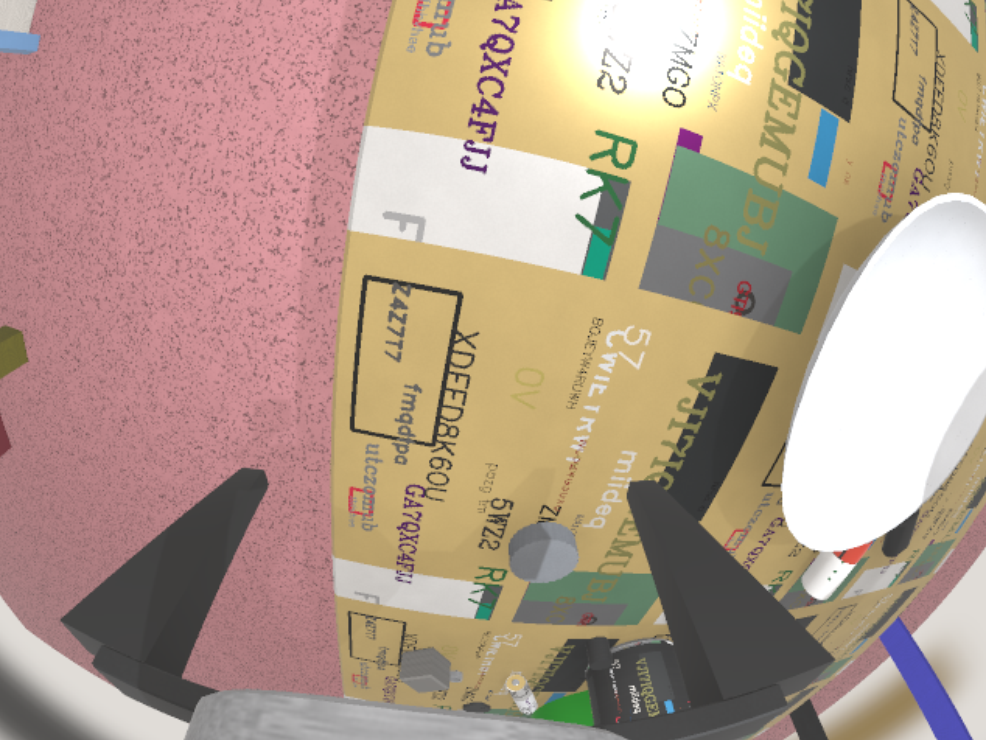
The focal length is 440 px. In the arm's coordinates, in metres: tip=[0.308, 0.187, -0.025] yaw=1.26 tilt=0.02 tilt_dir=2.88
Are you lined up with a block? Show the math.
Block: pixel (425, 670)
Spot straight below the gripper: (452, 406)
Offset right in the picture ~ -0.019 m
Offset up in the picture ~ -0.175 m
Picture right, in the arm's axes = (cos(yaw), sin(yaw)) = (cos(1.26), sin(1.26)) = (0.306, 0.952)
Picture up, in the arm's axes = (-sin(yaw), cos(yaw)) = (-0.952, 0.306)
Move = offset right * picture right + offset up * picture up = -0.019 * (0.306, 0.952) + (-0.175) * (-0.952, 0.306) = (0.161, -0.072) m
New position = tip + move = (0.308, 0.187) + (0.161, -0.072) = (0.469, 0.115) m
Length of the move = sqrt(0.161**2 + (-0.072)**2) = 0.176 m
Lined up (within 0.02 m)? 0.176 >= 0.02, so no
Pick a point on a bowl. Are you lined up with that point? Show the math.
Bowl: pixel (899, 375)
Spot straight below the gripper: (452, 406)
Offset right in the picture ~ 0.223 m
Offset up in the picture ~ 0.016 m
Picture right, in the arm's axes = (cos(yaw), sin(yaw)) = (cos(1.26), sin(1.26)) = (0.306, 0.952)
Picture up, in the arm's axes = (-sin(yaw), cos(yaw)) = (-0.952, 0.306)
Move = offset right * picture right + offset up * picture up = 0.223 * (0.306, 0.952) + 0.016 * (-0.952, 0.306) = (0.053, 0.217) m
New position = tip + move = (0.308, 0.187) + (0.053, 0.217) = (0.361, 0.404) m
Length of the move = sqrt(0.053**2 + 0.217**2) = 0.223 m
Lined up (within 0.02 m)? 0.223 >= 0.02, so no
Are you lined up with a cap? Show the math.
Cap: pixel (543, 552)
Spot straight below the gripper: (452, 406)
Offset right in the picture ~ 0.039 m
Offset up in the picture ~ -0.067 m
Picture right, in the arm's axes = (cos(yaw), sin(yaw)) = (cos(1.26), sin(1.26)) = (0.306, 0.952)
Picture up, in the arm's axes = (-sin(yaw), cos(yaw)) = (-0.952, 0.306)
Move = offset right * picture right + offset up * picture up = 0.039 * (0.306, 0.952) + (-0.067) * (-0.952, 0.306) = (0.076, 0.017) m
New position = tip + move = (0.308, 0.187) + (0.076, 0.017) = (0.384, 0.204) m
Length of the move = sqrt(0.076**2 + 0.017**2) = 0.078 m
Lined up (within 0.02 m)? 0.078 >= 0.02, so no
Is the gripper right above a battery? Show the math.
Battery: pixel (521, 694)
Spot straight below the gripper: (452, 406)
Offset right in the picture ~ 0.041 m
Offset up in the picture ~ -0.220 m
Picture right, in the arm's axes = (cos(yaw), sin(yaw)) = (cos(1.26), sin(1.26)) = (0.306, 0.952)
Picture up, in the arm's axes = (-sin(yaw), cos(yaw)) = (-0.952, 0.306)
Move = offset right * picture right + offset up * picture up = 0.041 * (0.306, 0.952) + (-0.220) * (-0.952, 0.306) = (0.222, -0.028) m
New position = tip + move = (0.308, 0.187) + (0.222, -0.028) = (0.530, 0.159) m
Length of the move = sqrt(0.222**2 + (-0.028)**2) = 0.224 m
Lined up (within 0.02 m)? 0.224 >= 0.02, so no
